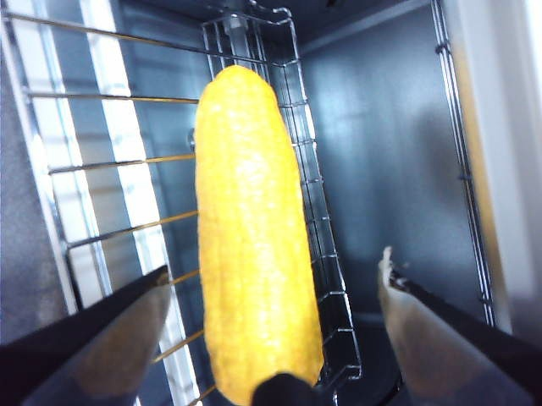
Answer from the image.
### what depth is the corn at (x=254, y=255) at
119 millimetres

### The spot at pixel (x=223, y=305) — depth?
99 millimetres

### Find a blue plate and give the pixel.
no blue plate in view

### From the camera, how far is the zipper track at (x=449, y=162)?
no zipper track visible

